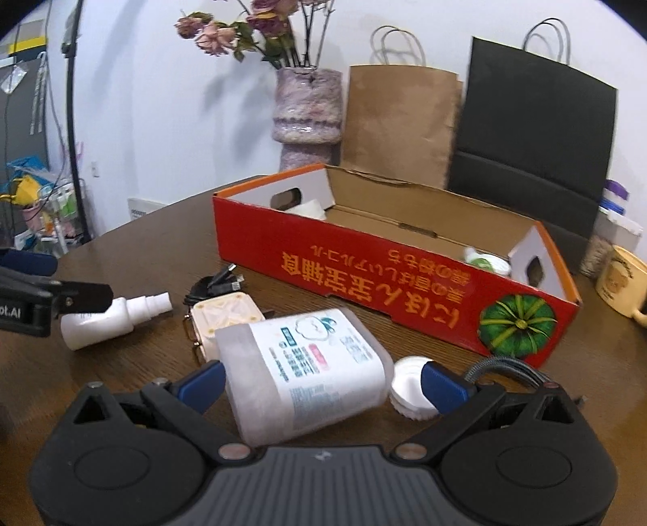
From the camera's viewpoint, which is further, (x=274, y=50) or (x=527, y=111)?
(x=274, y=50)

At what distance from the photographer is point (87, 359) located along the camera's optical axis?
0.574ft

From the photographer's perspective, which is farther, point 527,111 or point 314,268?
point 527,111

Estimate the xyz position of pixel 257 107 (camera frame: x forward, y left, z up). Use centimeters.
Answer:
(62.1, 16.4, 45.4)

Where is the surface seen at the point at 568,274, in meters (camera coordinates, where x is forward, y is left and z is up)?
(0.189, -0.203, 0.015)

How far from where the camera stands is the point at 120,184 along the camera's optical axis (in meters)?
1.044

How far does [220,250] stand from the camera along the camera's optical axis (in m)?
0.305

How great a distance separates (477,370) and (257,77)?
748 mm

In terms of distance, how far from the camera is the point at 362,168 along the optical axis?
1.728ft

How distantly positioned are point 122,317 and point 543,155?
545 millimetres

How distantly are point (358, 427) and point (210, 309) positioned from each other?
118mm

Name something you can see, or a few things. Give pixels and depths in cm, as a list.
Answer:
- translucent wipes tub [303,372]: 13.8 cm
- red box [388,271]: 21.8 cm

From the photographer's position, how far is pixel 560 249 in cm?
36.7

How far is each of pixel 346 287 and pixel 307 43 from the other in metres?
0.441

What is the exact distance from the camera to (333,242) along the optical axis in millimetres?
229

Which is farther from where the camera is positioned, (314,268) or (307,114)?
(307,114)

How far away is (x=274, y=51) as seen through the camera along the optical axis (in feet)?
1.385

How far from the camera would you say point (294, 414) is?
12.3 centimetres
